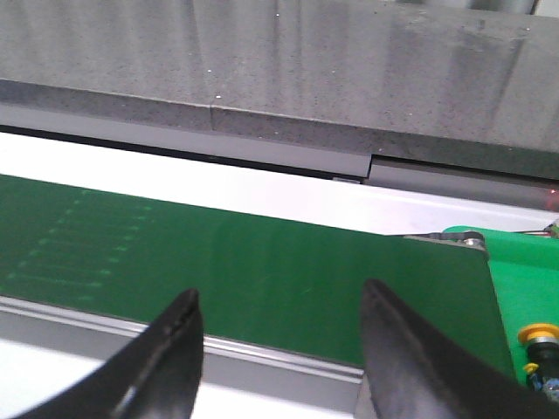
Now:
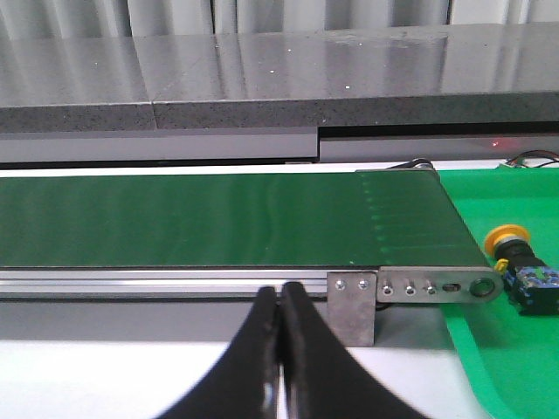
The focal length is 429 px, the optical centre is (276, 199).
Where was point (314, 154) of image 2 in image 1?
[364, 174]
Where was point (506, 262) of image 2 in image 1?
[535, 366]
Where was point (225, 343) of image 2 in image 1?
[258, 395]
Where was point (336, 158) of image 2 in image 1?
[386, 182]
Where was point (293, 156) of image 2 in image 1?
[341, 173]
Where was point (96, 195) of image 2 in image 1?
[154, 226]
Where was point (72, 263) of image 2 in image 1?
[133, 318]
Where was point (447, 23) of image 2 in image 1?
[532, 11]
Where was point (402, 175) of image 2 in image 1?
[451, 253]
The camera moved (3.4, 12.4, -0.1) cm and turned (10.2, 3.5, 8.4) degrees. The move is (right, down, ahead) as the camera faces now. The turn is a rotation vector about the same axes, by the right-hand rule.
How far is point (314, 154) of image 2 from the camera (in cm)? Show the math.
Match in image 1: (364, 174)
Lens distortion: small
With the camera's turn undone = (364, 174) rotated by (-10.2, -3.5, -8.4) degrees = (338, 240)
Parallax in y = 240 − 154 = 86 px
Pixels from centre = 240 − 199 = 41 px
Depth = (focal length × move down − pixels from centre × move ahead) ÷ parallax = (429 × 12.4 − 41 × (-0.1)) ÷ 86 = (5319.6 − (-4.1)) ÷ 86 = 5323.7 ÷ 86 = 61.9 cm
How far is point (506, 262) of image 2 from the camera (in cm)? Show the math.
Match in image 1: (535, 366)
Lens distortion: small
With the camera's turn undone = (535, 366) rotated by (-10.2, -3.5, -8.4) degrees = (547, 411)
Parallax in y = 411 − 262 = 149 px
Pixels from centre = 411 − 199 = 212 px
Depth = (focal length × move down − pixels from centre × move ahead) ÷ parallax = (429 × 12.4 − 212 × (-0.1)) ÷ 149 = (5319.6 − (-21.2)) ÷ 149 = 5340.8 ÷ 149 = 35.8 cm
